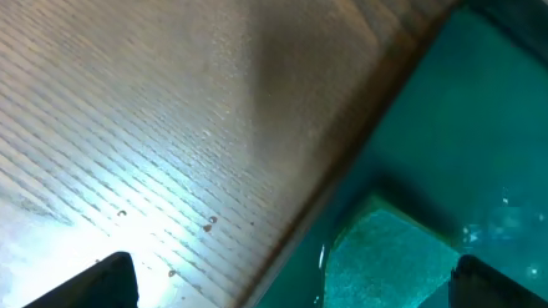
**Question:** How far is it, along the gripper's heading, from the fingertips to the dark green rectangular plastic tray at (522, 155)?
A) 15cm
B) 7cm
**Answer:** A

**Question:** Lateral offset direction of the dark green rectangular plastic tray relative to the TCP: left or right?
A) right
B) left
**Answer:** A

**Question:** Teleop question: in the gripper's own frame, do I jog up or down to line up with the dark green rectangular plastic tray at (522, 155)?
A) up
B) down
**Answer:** B

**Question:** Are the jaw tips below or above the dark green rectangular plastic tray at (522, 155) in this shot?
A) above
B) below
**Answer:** B

